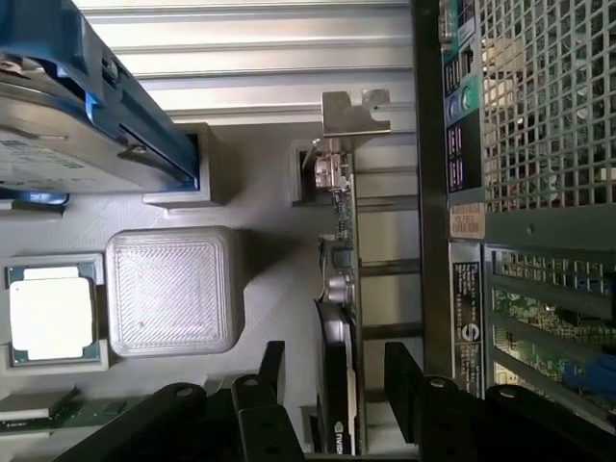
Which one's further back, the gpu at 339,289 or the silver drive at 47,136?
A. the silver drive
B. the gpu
B.

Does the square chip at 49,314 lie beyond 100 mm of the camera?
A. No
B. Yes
B.

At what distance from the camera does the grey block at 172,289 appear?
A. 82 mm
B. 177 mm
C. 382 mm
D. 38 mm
A.

